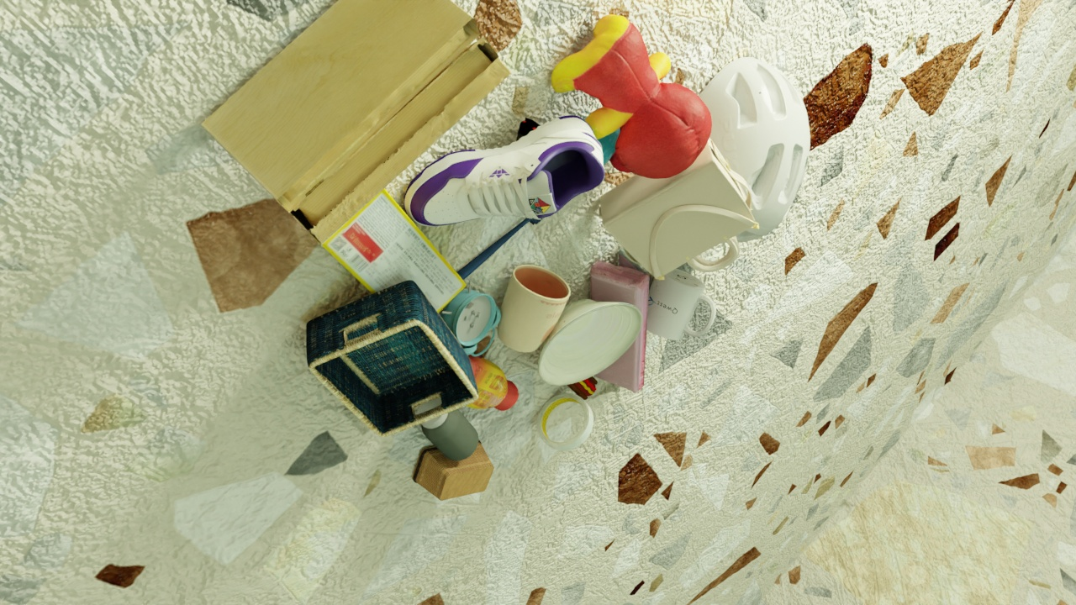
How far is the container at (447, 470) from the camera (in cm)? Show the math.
Edges: (414, 471), (492, 471)
Physical size ≈ 11.9 cm
Size in pixels = 492 - 414 = 78 px
Focal length ≈ 770 px
Distance = focal length * physical size / size in pixels = 770 * 11.9 / 78 = 117.5 cm
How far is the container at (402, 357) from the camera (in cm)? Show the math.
Edges: (327, 388), (453, 333)
Physical size ≈ 16.7 cm
Size in pixels = sqrt((453 - 327)^2 + (388 - 333)^2) = 137 px
Distance = focal length * physical size / size in pixels = 770 * 16.7 / 137 = 93.9 cm
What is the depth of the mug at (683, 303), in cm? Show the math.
Edges: (679, 268), (679, 340)
Physical size ≈ 11.9 cm
Size in pixels = 340 - 268 = 72 px
Distance = focal length * physical size / size in pixels = 770 * 11.9 / 72 = 127.3 cm
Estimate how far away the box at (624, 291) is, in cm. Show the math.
Edges: (620, 265), (613, 384)
Physical size ≈ 19.1 cm
Size in pixels = sqrt((620 - 613)^2 + (384 - 265)^2) = 119 px
Distance = focal length * physical size / size in pixels = 770 * 19.1 / 119 = 123.6 cm
